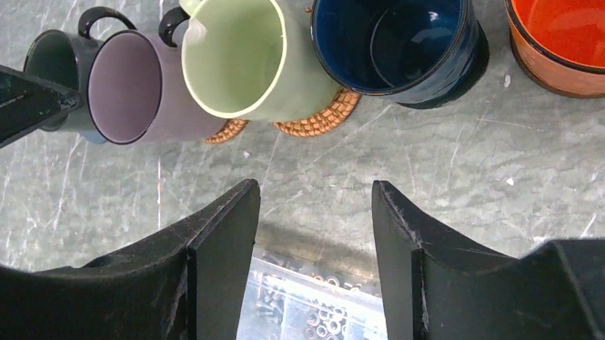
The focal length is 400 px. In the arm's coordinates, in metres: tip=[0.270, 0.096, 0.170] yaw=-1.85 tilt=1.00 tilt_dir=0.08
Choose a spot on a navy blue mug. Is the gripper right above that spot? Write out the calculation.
Navy blue mug: at (398, 38)
Going straight down, the gripper lands at: (426, 170)
Gap right in the image ≈ -0.017 m
Gap up in the image ≈ 0.097 m
Image right, in the arm's axes = (cos(yaw), sin(yaw)) = (cos(-1.85), sin(-1.85)) = (-0.276, -0.961)
Image up, in the arm's axes = (-sin(yaw), cos(yaw)) = (0.961, -0.276)
Move = gap right · image right + gap up · image up = -0.017 · (-0.276, -0.961) + 0.097 · (0.961, -0.276) = (0.098, -0.010) m
Goal = tip + move = (0.270, 0.096) + (0.098, -0.010) = (0.368, 0.086) m
Length of the move = √(0.098² + (-0.010)²) = 0.099 m
Lined up (within 0.02 m)? 0.099 ≥ 0.02, so no
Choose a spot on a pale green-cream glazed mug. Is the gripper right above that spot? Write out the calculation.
Pale green-cream glazed mug: at (257, 79)
Going straight down, the gripper lands at: (426, 170)
Gap right in the image ≈ -0.132 m
Gap up in the image ≈ 0.073 m
Image right, in the arm's axes = (cos(yaw), sin(yaw)) = (cos(-1.85), sin(-1.85)) = (-0.276, -0.961)
Image up, in the arm's axes = (-sin(yaw), cos(yaw)) = (0.961, -0.276)
Move = gap right · image right + gap up · image up = -0.132 · (-0.276, -0.961) + 0.073 · (0.961, -0.276) = (0.107, 0.107) m
Goal = tip + move = (0.270, 0.096) + (0.107, 0.107) = (0.377, 0.203) m
Length of the move = √(0.107² + 0.107²) = 0.151 m
Lined up (within 0.02 m)? 0.151 ≥ 0.02, so no
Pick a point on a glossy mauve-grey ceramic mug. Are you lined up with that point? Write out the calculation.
Glossy mauve-grey ceramic mug: at (128, 84)
Going straight down, the gripper lands at: (426, 170)
Gap right in the image ≈ -0.238 m
Gap up in the image ≈ 0.071 m
Image right, in the arm's axes = (cos(yaw), sin(yaw)) = (cos(-1.85), sin(-1.85)) = (-0.276, -0.961)
Image up, in the arm's axes = (-sin(yaw), cos(yaw)) = (0.961, -0.276)
Move = gap right · image right + gap up · image up = -0.238 · (-0.276, -0.961) + 0.071 · (0.961, -0.276) = (0.134, 0.209) m
Goal = tip + move = (0.270, 0.096) + (0.134, 0.209) = (0.404, 0.305) m
Length of the move = √(0.134² + 0.209²) = 0.248 m
Lined up (within 0.02 m)? 0.248 ≥ 0.02, so no
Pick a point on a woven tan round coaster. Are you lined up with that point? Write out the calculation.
Woven tan round coaster: at (233, 127)
Going straight down, the gripper lands at: (426, 170)
Gap right in the image ≈ -0.179 m
Gap up in the image ≈ 0.035 m
Image right, in the arm's axes = (cos(yaw), sin(yaw)) = (cos(-1.85), sin(-1.85)) = (-0.276, -0.961)
Image up, in the arm's axes = (-sin(yaw), cos(yaw)) = (0.961, -0.276)
Move = gap right · image right + gap up · image up = -0.179 · (-0.276, -0.961) + 0.035 · (0.961, -0.276) = (0.083, 0.162) m
Goal = tip + move = (0.270, 0.096) + (0.083, 0.162) = (0.353, 0.258) m
Length of the move = √(0.083² + 0.162²) = 0.182 m
Lined up (within 0.02 m)? 0.182 ≥ 0.02, so no
